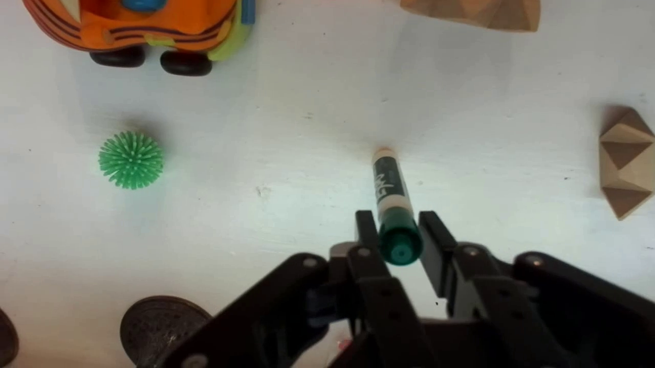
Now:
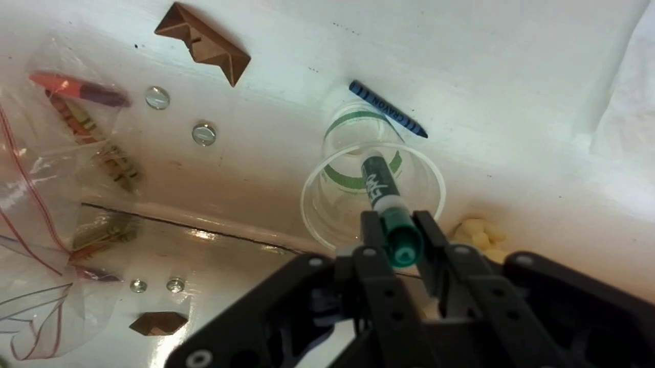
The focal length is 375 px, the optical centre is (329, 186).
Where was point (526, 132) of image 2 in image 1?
out of view
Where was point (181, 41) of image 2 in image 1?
hidden
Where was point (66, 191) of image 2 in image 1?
out of view
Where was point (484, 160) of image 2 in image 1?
out of view
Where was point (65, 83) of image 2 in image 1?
hidden
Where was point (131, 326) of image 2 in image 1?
out of view
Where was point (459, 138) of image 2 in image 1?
out of view
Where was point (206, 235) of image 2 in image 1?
out of view
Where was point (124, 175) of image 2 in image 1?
out of view
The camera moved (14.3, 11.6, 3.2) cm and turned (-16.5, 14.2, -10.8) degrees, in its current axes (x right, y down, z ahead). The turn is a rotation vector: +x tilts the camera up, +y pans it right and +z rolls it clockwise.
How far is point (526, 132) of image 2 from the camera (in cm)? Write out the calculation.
Same point in image 1: out of view, so can't triangulate
Depth by eye ≈ 34.0 cm
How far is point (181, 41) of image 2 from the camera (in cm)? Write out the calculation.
Same point in image 1: hidden, so can't triangulate
Depth by eye ≈ 28.2 cm
